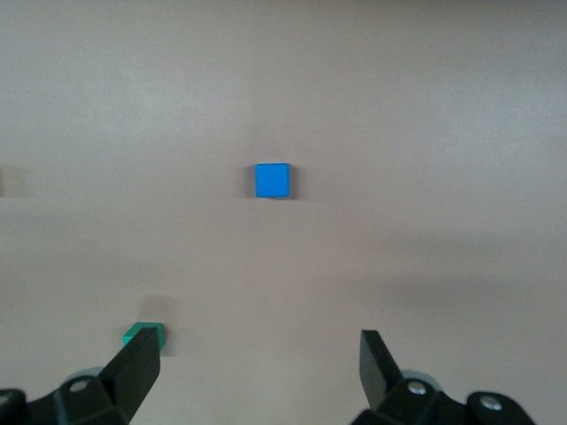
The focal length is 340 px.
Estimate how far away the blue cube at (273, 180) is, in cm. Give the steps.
Actual size ≈ 5.1 cm
Endpoints: (255, 180), (289, 180)
Size in the image = 289 - 255 = 34 px
Distance = focal length * actual size / size in the image = 340 * 5.1 / 34 = 51.0 cm
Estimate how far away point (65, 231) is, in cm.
59.0
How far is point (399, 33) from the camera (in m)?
0.52
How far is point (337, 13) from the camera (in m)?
0.51
